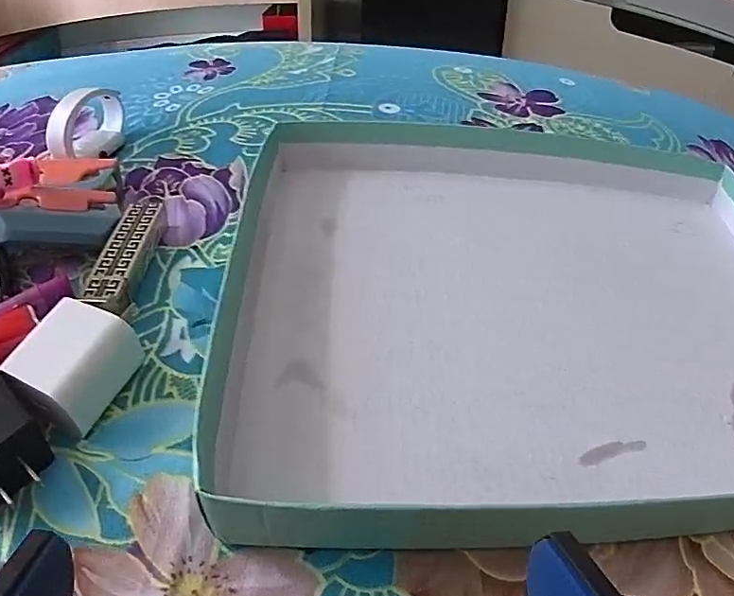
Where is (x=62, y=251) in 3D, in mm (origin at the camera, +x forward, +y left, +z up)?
(277, 159, 29)

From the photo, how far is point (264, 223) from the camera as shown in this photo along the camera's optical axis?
284 mm

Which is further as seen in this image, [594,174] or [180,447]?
[594,174]

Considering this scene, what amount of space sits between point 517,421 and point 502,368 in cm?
2.5

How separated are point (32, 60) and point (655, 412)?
1.864 m

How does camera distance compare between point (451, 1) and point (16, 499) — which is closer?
point (16, 499)

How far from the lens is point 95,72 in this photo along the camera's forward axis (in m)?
0.464

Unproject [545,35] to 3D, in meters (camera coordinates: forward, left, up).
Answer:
(1.272, -0.445, 0.646)

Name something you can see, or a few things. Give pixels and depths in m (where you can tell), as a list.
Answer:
- white charger (76,363): 0.188 m
- shallow teal tray (565,515): 0.152 m
- tape ring (80,123)

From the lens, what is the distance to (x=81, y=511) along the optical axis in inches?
6.65

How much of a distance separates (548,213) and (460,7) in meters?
1.130

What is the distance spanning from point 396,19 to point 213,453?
1.309 m

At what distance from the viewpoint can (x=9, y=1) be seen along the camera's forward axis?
132.5 cm

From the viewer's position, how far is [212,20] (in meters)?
1.568

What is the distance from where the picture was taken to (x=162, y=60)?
467 mm

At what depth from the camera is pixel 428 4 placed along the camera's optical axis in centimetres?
123.6

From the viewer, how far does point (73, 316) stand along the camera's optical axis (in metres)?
0.204

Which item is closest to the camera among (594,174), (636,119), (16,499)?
(16,499)
